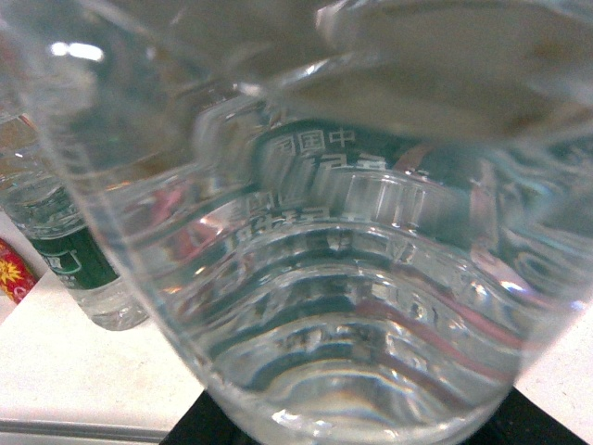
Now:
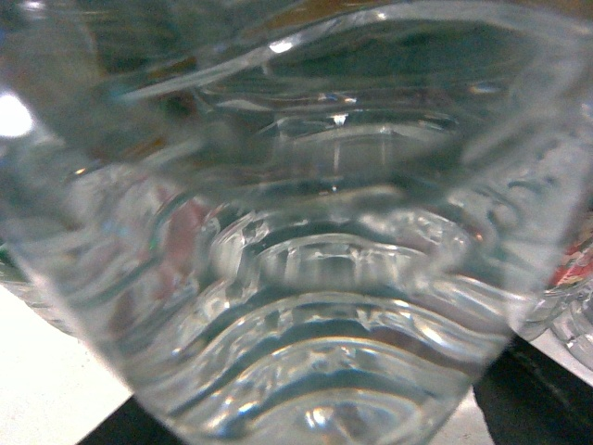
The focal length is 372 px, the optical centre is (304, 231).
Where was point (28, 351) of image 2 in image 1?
[75, 337]
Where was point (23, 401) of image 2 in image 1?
[73, 362]
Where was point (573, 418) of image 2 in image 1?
on the gripper
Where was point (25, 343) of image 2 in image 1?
[73, 333]
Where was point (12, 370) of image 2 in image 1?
[66, 347]
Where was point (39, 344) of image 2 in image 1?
[81, 333]
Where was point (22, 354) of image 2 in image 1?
[72, 339]
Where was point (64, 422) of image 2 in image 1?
[96, 371]
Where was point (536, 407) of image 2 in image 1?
on the gripper
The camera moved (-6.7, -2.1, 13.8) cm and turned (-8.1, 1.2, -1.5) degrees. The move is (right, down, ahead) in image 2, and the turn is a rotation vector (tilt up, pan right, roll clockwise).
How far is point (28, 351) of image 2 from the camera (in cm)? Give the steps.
Match in image 1: (75, 337)
Lens distortion: small
With the camera's turn undone = (75, 337) rotated by (8.1, -1.2, 1.5) degrees = (69, 277)
Disparity in y = 277 − 351 = -74 px
Pixels from centre = 277 − 231 = 46 px
Depth = (focal length × move down − pixels from centre × move ahead) ÷ disparity = (372 × (-2.1) − 46 × 13.8) ÷ (-74) = (-781.2 − 634.8) ÷ (-74) = -1416 ÷ (-74) = 19.1 cm
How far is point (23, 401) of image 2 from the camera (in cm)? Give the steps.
Match in image 1: (73, 362)
Lens distortion: small
With the camera's turn undone = (73, 362) rotated by (8.1, -1.2, 1.5) degrees = (68, 301)
Disparity in y = 301 − 401 = -100 px
Pixels from centre = 301 − 231 = 70 px
Depth = (focal length × move down − pixels from centre × move ahead) ÷ disparity = (372 × (-2.1) − 70 × 13.8) ÷ (-100) = (-781.2 − 966) ÷ (-100) = -1747.2 ÷ (-100) = 17.5 cm
